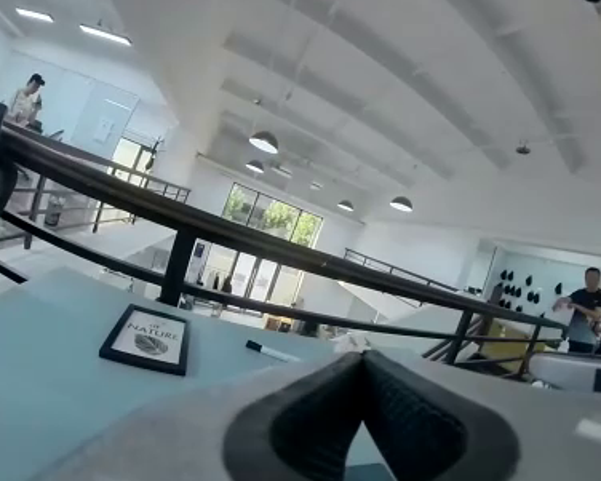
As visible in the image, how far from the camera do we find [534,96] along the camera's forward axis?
1.77m

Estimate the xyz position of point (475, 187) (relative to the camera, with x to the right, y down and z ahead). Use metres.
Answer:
(3.682, -1.155, 4.188)

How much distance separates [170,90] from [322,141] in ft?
10.63

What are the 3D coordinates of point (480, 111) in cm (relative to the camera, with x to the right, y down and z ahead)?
(268.1, -206.5, 276.7)

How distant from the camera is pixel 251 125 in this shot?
5955 millimetres

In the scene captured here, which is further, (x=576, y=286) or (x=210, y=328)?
(x=576, y=286)

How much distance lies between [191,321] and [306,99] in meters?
4.84

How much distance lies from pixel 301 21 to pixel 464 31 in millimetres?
2157

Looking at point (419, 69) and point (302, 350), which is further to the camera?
point (419, 69)

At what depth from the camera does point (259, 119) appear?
18.242ft

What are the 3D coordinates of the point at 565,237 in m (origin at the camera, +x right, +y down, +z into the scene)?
(4.173, -0.025, 2.409)

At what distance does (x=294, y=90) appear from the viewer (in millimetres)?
4234

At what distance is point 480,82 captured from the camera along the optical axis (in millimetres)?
2273

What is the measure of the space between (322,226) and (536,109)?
5705 millimetres

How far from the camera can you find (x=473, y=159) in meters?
3.83

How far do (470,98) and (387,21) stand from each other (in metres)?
1.67

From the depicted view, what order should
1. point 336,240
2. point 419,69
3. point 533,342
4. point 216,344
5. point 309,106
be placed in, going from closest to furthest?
point 216,344, point 533,342, point 419,69, point 309,106, point 336,240

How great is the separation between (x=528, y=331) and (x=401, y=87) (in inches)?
210.59

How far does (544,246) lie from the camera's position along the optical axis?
2.78 m

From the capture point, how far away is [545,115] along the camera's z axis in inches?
74.17

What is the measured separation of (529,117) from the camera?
2.22 metres

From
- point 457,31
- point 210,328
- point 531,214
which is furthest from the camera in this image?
point 531,214

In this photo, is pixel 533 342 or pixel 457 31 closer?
pixel 533 342
